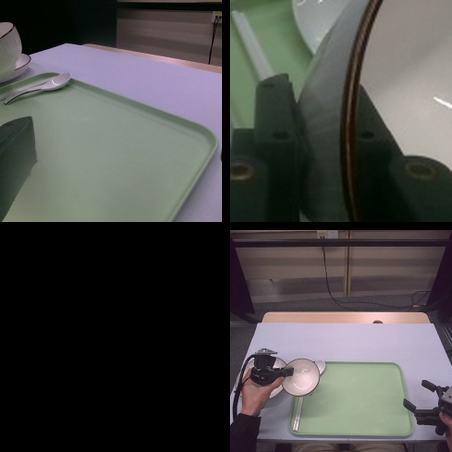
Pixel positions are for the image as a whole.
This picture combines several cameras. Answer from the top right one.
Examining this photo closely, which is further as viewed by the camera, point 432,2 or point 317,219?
point 432,2

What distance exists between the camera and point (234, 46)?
0.200 meters

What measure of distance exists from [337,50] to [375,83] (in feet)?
0.182

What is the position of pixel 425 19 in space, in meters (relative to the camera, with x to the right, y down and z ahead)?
(0.026, -0.029, 0.130)

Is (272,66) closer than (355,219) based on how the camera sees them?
No

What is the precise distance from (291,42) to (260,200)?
0.161 m

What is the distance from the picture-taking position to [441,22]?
13.4 centimetres

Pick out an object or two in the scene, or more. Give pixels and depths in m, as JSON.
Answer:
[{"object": "white spoon", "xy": [318, 0], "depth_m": 0.216}]

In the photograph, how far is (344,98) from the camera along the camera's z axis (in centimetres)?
7.5

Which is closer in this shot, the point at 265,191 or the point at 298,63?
the point at 265,191

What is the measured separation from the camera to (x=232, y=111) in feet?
0.608

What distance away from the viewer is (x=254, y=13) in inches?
8.37

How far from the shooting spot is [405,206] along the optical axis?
6.5cm

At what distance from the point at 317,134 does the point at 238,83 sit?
0.122 meters

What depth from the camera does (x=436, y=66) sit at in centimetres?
14.6

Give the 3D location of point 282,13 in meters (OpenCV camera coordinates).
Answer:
(-0.033, -0.055, 0.220)

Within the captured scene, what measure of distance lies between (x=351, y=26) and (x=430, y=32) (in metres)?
0.061

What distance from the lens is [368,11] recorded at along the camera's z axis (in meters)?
0.080
